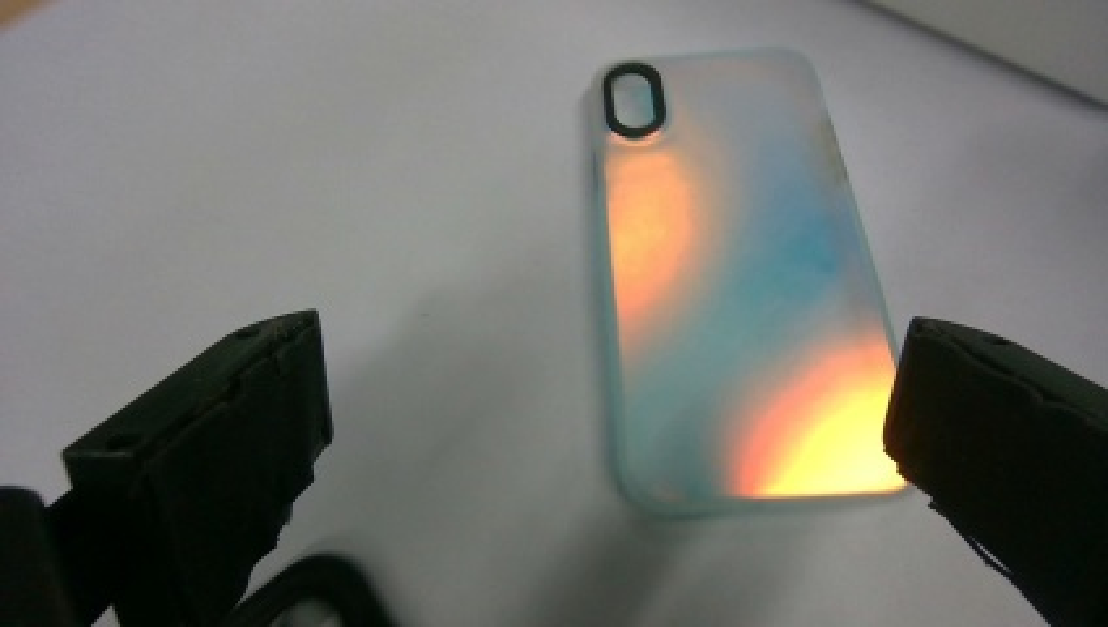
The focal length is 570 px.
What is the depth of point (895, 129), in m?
0.190
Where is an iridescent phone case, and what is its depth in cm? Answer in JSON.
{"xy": [748, 320], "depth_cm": 16.6}
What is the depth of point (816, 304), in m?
0.166
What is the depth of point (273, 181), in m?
0.199
